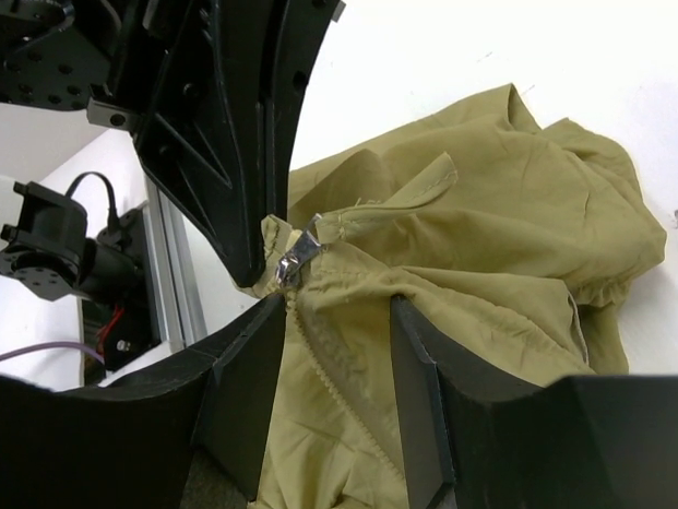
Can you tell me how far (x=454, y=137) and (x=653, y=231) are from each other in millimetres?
132

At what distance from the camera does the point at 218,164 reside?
169mm

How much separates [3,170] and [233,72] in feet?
2.230

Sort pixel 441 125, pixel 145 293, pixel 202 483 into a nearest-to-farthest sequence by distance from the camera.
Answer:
1. pixel 202 483
2. pixel 441 125
3. pixel 145 293

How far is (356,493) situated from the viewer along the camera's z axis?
0.860ft

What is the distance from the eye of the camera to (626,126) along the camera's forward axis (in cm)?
32.5

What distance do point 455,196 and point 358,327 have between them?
161mm

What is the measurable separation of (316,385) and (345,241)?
174mm

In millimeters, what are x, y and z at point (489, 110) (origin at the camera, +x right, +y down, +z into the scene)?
(127, -121, 354)

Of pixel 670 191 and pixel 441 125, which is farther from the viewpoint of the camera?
pixel 441 125

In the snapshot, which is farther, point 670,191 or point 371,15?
point 371,15

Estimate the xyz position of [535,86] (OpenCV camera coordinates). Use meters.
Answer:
(0.176, -0.150, 0.374)

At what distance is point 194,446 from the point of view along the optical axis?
0.217 feet

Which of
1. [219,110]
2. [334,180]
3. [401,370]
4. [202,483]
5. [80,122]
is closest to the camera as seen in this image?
[202,483]

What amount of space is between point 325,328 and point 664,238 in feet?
0.670

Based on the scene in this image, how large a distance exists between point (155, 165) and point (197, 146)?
2.3cm

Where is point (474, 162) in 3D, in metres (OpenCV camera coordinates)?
(0.093, -0.063, 0.289)

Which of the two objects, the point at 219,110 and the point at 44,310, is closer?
the point at 219,110

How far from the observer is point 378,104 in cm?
44.8

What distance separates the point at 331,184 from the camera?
28.2 centimetres

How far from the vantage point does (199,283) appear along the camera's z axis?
0.460 m

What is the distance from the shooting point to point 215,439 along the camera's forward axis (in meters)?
0.075

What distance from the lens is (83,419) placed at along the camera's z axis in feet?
0.146
